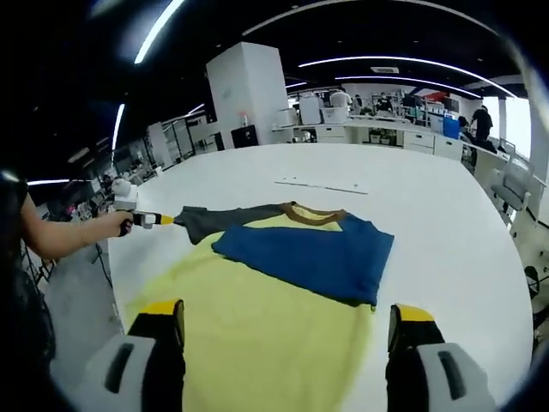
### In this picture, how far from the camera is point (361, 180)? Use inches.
Approx. 19.6 inches.

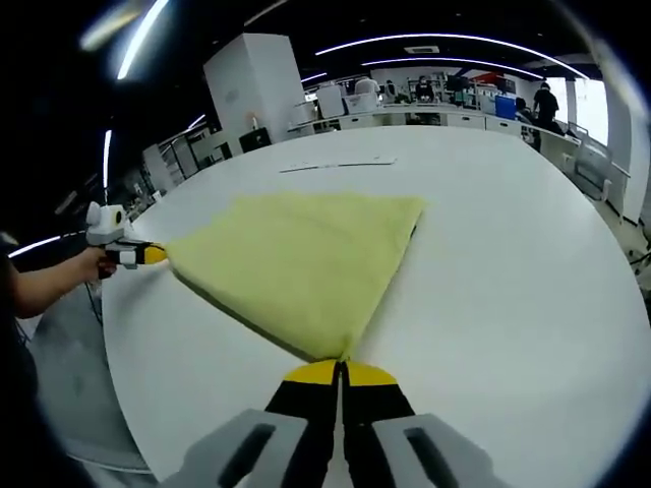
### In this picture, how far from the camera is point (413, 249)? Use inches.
Approx. 7.6 inches.

